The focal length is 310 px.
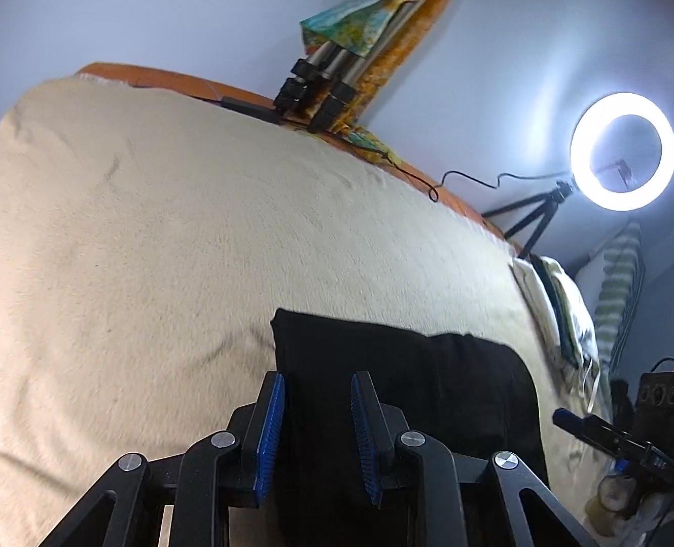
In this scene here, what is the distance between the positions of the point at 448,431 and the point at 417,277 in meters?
0.140

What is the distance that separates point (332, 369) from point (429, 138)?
1.357 feet

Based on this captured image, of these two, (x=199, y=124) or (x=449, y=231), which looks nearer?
(x=199, y=124)

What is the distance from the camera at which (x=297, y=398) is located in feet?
0.437

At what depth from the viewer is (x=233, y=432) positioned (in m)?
0.075

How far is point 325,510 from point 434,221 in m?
0.341

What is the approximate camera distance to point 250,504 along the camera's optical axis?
5.9 centimetres

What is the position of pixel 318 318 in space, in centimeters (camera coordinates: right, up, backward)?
(-1.0, -2.5, -17.0)

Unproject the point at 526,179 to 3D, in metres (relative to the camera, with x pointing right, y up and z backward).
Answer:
(0.376, 0.192, -0.512)

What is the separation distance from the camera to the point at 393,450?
2.84 inches

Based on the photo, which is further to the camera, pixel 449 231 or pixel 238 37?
pixel 449 231

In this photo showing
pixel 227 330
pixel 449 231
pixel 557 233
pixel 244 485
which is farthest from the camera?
pixel 557 233

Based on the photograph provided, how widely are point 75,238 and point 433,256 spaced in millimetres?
307

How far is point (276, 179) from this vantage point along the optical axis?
233mm

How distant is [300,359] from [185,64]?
361 mm

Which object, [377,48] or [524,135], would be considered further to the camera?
[524,135]

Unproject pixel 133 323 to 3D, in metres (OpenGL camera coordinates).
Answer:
(-0.090, -0.021, -0.115)

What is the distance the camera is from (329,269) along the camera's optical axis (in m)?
0.209

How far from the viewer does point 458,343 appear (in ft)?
0.734

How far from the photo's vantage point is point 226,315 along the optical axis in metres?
0.147

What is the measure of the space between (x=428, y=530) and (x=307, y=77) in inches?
14.27

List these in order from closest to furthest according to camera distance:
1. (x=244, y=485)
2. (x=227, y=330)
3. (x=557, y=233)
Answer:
(x=244, y=485) < (x=227, y=330) < (x=557, y=233)

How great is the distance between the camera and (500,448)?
177 millimetres
